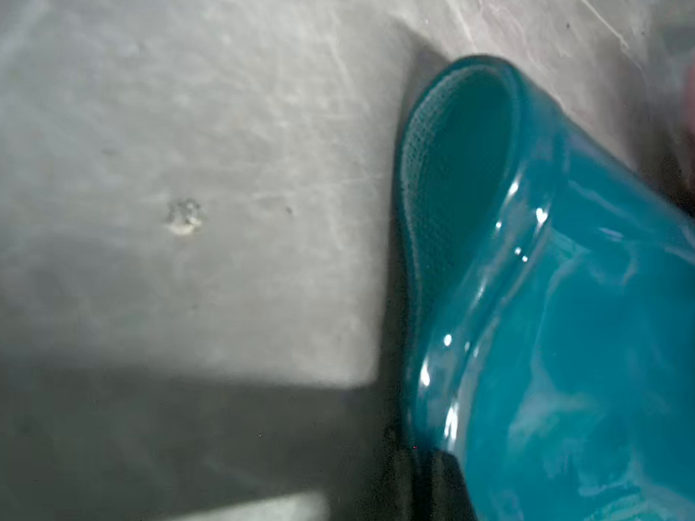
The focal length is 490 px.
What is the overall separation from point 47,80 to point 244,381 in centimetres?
5.1

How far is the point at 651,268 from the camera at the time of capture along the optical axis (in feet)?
0.436

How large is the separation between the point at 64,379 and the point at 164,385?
0.013 meters

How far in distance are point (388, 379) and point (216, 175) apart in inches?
2.01

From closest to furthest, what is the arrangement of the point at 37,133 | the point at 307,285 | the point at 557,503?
the point at 37,133 → the point at 307,285 → the point at 557,503

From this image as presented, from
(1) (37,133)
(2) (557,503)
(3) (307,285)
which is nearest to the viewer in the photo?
(1) (37,133)

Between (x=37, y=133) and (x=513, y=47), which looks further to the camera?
(x=513, y=47)

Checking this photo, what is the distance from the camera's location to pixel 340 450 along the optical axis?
0.099 metres

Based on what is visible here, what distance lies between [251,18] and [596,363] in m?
0.111

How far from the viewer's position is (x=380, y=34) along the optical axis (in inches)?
4.20

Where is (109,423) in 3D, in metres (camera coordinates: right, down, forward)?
(-0.032, 0.020, 0.078)

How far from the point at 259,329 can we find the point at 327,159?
0.106 ft

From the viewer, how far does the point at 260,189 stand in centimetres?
9.0

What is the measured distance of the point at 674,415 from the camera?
0.450ft

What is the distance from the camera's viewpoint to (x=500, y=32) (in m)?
0.132

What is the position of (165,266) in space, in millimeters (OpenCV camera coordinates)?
(-27, 0, 82)

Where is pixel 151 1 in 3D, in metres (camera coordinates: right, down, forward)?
(-0.031, -0.039, 0.081)

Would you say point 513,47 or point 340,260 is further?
point 513,47

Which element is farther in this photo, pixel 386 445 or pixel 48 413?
pixel 386 445

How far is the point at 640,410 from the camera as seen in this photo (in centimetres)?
13.0

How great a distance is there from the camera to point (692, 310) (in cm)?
14.4

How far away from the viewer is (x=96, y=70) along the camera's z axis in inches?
3.03

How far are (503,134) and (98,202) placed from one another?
0.227ft
